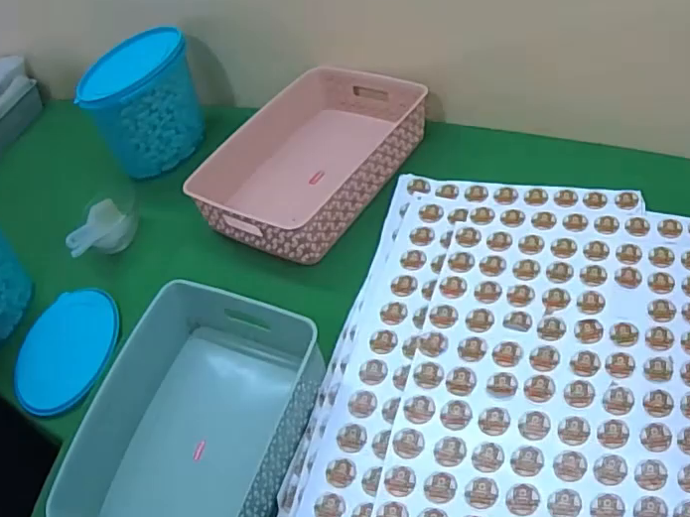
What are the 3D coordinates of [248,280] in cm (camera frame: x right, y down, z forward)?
(-12.7, 2.7, 78.7)

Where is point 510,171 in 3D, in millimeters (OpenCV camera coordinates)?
(219, -118, 794)

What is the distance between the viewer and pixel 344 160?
894mm

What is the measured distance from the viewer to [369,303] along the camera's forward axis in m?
0.700

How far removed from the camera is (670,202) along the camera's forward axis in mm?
679

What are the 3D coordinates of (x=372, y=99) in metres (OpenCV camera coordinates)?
(0.034, -0.245, 0.936)

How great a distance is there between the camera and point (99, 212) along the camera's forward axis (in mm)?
900

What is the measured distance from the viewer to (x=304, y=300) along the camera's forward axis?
0.724 metres

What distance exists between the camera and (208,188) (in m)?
0.834

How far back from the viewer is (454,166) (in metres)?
0.825

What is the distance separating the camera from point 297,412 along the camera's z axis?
60.0 centimetres

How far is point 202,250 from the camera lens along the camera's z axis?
878 mm
